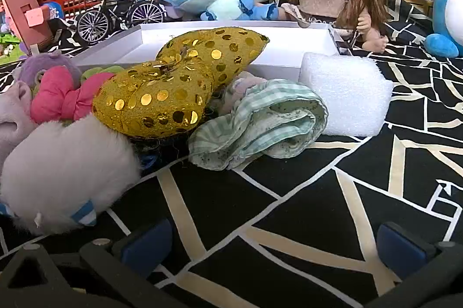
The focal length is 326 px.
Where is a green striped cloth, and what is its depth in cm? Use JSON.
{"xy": [263, 126], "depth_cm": 17.7}
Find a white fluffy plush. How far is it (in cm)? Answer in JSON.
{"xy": [67, 169], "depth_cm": 14.2}
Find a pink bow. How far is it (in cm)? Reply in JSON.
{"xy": [62, 96], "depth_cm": 19.2}
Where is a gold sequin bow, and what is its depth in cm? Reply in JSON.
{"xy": [176, 86], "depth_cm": 14.9}
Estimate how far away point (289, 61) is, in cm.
37.6
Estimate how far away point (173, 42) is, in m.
0.21
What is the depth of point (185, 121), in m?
0.15
